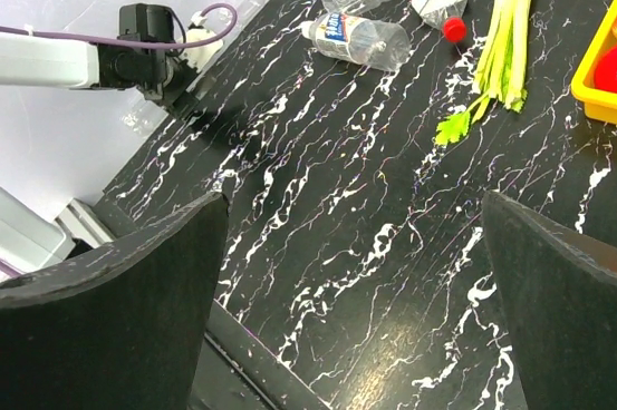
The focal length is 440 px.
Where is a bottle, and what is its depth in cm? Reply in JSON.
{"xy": [373, 42], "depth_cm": 64.2}
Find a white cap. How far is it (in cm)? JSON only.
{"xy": [306, 25], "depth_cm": 74.7}
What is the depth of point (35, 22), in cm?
67.6
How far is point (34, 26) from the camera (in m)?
0.677
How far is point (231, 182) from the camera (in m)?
0.680
